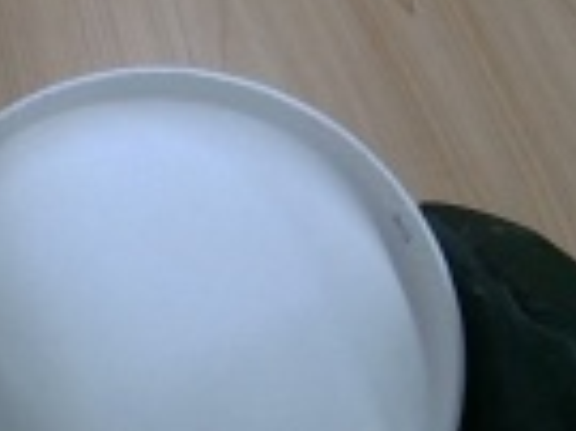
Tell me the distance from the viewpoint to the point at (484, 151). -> Close to 308 millimetres.
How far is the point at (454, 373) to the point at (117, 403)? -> Around 29 millimetres, point to point.
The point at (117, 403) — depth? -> 80 millimetres.
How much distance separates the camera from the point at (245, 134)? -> About 88 millimetres.
